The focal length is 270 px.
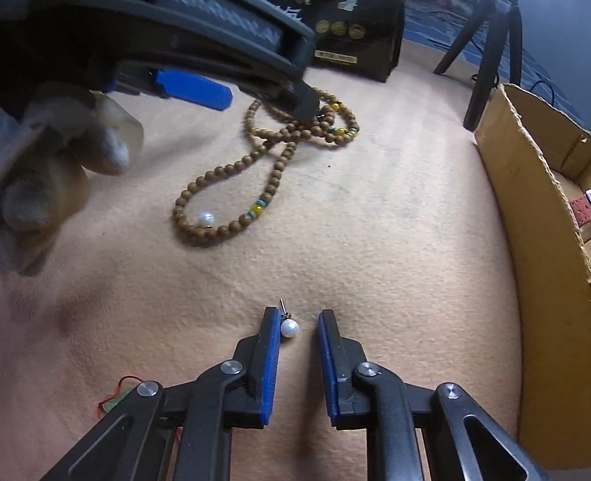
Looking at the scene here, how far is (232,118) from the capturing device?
203 mm

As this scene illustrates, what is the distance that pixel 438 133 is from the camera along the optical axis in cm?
19.8

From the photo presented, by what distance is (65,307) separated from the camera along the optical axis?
12.1 cm

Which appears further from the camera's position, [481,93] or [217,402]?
[481,93]

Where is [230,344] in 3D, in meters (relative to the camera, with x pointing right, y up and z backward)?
(-0.029, -0.047, -0.115)

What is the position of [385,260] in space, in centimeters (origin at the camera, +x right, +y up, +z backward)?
(4.6, -1.0, -13.7)

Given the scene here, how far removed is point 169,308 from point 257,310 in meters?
0.04

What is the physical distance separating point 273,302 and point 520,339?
14.2 centimetres

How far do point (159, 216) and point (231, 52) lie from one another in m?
0.12

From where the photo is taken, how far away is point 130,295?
127mm

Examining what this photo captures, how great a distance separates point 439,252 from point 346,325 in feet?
0.23

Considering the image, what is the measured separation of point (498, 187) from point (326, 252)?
0.14 meters

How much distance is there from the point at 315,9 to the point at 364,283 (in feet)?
0.92

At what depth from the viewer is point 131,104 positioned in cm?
23.1

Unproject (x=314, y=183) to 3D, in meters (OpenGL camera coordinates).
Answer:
(0.011, 0.034, -0.163)

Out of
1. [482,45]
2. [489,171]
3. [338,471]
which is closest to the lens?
[338,471]

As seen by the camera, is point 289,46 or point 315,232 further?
point 315,232

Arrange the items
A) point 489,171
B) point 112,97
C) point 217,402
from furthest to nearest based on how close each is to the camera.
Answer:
1. point 112,97
2. point 489,171
3. point 217,402

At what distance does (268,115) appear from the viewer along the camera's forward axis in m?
0.20

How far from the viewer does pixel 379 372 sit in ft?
0.24

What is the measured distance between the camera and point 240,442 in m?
0.09

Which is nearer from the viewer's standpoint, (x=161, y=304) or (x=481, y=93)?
(x=161, y=304)

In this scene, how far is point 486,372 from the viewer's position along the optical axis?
0.335 feet
